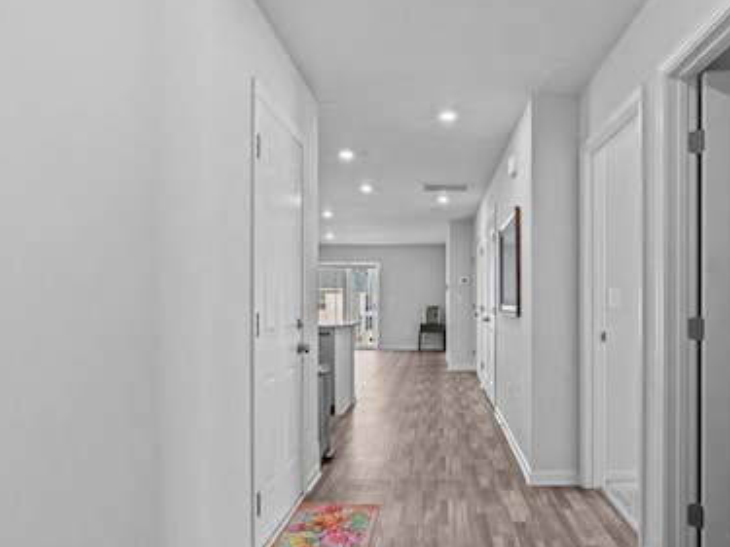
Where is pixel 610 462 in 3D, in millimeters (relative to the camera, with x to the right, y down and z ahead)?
(1534, 1182, 3995)

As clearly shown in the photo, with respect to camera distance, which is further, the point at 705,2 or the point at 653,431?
the point at 653,431

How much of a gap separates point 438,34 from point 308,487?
2.70 metres

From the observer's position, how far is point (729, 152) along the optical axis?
8.23 feet

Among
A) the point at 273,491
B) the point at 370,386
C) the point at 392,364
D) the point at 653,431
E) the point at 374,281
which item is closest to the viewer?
the point at 653,431

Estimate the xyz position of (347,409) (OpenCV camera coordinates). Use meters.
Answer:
(-0.17, 1.43, 7.05)

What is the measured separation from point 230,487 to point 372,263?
42.2ft

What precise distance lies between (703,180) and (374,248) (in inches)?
515

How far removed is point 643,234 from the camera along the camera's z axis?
2822 mm

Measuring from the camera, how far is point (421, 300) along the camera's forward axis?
50.1 feet

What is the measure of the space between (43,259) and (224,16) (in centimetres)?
152

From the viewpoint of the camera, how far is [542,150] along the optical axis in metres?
4.30

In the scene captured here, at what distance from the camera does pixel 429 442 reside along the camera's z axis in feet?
17.9

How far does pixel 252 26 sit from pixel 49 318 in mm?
1960

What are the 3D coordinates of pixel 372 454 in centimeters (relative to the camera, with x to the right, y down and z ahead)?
(7, 138, 507)

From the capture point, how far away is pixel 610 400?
3.92 metres

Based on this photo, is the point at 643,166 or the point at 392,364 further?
the point at 392,364

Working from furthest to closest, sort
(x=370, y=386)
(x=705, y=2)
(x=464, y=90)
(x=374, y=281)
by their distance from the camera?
(x=374, y=281)
(x=370, y=386)
(x=464, y=90)
(x=705, y=2)

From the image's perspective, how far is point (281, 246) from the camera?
3577 mm

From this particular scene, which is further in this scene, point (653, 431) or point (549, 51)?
point (549, 51)

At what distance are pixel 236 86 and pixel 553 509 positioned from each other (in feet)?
8.98

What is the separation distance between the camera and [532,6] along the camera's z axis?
121 inches

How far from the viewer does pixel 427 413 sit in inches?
269
